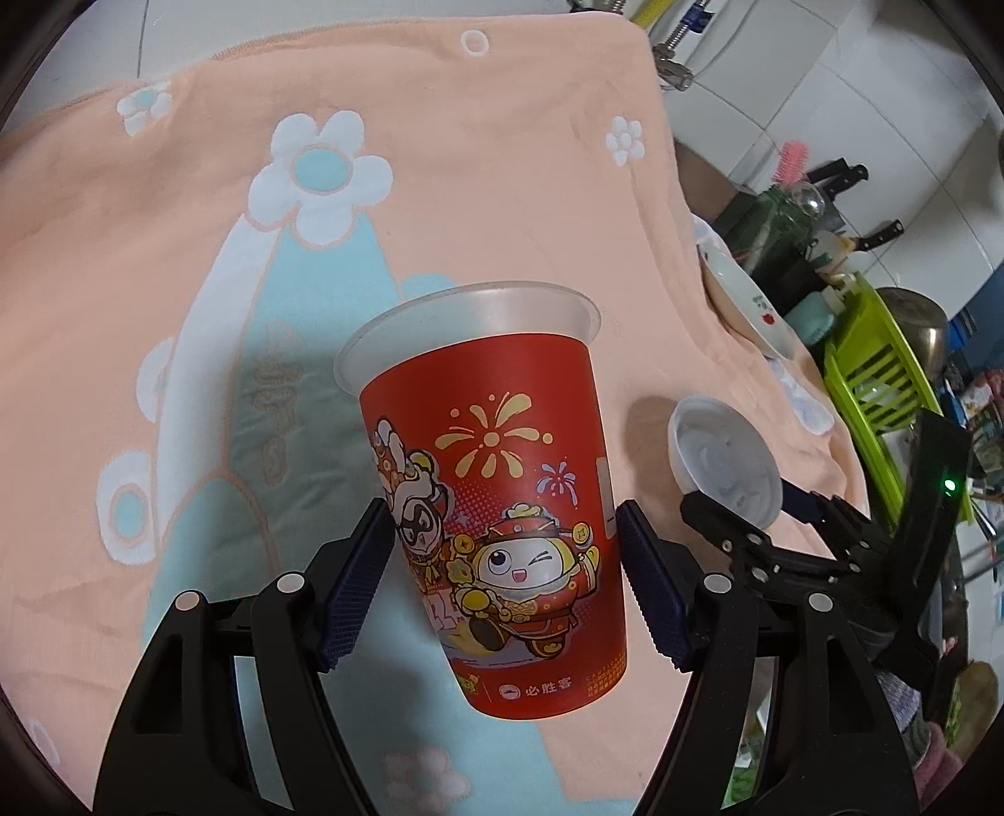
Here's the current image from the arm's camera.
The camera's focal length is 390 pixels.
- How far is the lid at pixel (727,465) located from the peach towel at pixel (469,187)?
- ~26.3 centimetres
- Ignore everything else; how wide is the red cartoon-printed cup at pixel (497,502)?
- Roughly 6.1 centimetres.
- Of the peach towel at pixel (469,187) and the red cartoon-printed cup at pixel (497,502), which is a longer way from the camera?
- The peach towel sits farther back.
